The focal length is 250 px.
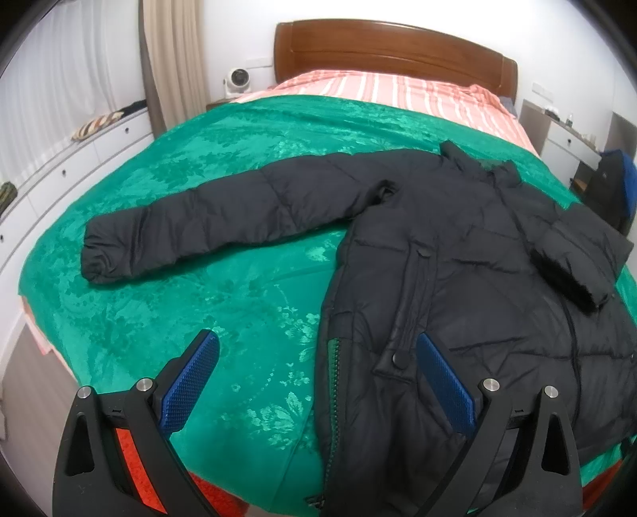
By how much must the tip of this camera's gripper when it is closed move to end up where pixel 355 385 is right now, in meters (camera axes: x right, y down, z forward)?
(0.022, 0.041, 0.009)

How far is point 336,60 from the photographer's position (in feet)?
4.336

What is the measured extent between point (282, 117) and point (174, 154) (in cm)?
33.3

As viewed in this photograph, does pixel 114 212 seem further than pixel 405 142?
No

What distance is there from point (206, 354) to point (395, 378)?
0.125m

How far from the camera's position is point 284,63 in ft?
4.702

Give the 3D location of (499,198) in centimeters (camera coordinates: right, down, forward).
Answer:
(32.5, -11.9, 35.1)

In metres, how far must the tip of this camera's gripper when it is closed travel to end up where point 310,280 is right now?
0.110

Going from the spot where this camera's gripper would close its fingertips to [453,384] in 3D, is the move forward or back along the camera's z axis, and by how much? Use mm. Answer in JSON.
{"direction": "back", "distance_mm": 61}

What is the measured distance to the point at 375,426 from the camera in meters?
0.122

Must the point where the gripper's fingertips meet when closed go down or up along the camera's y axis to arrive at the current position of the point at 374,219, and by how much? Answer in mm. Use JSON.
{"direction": "up", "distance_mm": 83}

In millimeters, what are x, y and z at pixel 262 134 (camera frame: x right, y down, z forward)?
(-144, -317, 531)

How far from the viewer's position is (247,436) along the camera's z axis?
14.0cm

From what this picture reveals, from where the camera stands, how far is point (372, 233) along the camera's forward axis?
0.244 metres

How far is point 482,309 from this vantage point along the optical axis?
0.593ft

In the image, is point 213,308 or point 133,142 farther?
point 133,142

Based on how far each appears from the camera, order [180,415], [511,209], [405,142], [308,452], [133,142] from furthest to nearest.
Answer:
[133,142] → [405,142] → [511,209] → [308,452] → [180,415]

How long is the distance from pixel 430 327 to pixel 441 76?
183.3 cm

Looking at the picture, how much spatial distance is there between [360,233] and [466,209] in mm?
189

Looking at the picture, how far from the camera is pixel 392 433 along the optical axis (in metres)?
0.123

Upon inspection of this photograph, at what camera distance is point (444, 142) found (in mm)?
455

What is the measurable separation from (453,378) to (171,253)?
27.5 centimetres

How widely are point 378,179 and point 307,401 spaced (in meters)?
0.276

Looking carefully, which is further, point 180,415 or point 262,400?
point 262,400

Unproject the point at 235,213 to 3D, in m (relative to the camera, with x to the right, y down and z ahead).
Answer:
(-0.101, -0.060, 0.277)

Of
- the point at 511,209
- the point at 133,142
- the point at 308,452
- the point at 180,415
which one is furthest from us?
the point at 133,142

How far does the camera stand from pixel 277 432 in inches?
5.69
